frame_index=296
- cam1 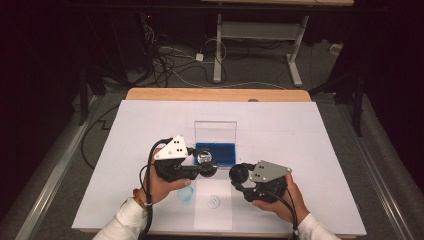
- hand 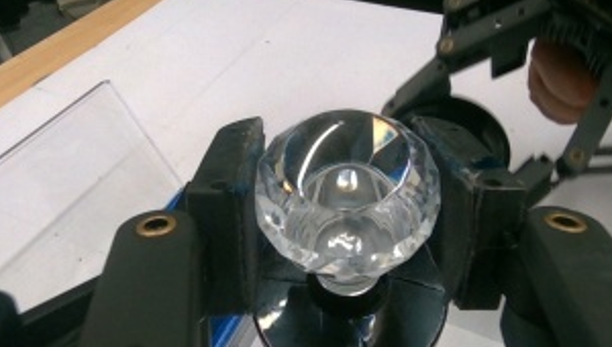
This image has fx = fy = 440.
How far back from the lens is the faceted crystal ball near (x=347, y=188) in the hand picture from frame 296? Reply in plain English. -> As far as I can tell, the faceted crystal ball near (x=347, y=188) in the hand picture from frame 296 is 88 mm from the camera.
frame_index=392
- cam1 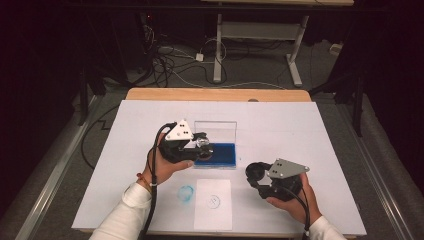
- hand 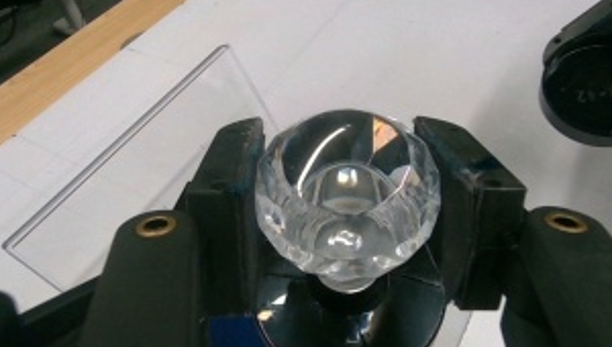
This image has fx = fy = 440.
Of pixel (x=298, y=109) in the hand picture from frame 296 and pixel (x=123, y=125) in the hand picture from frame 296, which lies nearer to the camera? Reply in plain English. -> Looking at pixel (x=298, y=109) in the hand picture from frame 296 and pixel (x=123, y=125) in the hand picture from frame 296, what sits nearer the lens is pixel (x=123, y=125) in the hand picture from frame 296.
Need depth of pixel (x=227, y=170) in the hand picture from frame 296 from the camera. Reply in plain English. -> The z-distance from the camera to pixel (x=227, y=170) in the hand picture from frame 296 is 86 mm.
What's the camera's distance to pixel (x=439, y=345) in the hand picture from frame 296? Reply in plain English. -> Pixel (x=439, y=345) in the hand picture from frame 296 has a depth from the camera of 232 mm.
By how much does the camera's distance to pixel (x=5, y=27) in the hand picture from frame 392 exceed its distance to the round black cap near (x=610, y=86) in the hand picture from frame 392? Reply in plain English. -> The extra depth of pixel (x=5, y=27) in the hand picture from frame 392 over the round black cap near (x=610, y=86) in the hand picture from frame 392 is 1569 mm.
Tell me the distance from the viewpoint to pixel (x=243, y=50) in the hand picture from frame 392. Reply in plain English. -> Pixel (x=243, y=50) in the hand picture from frame 392 lies at roughly 386 mm from the camera.
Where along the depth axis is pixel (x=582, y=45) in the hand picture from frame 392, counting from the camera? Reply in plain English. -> From where the picture was taken, pixel (x=582, y=45) in the hand picture from frame 392 is about 202 mm away.
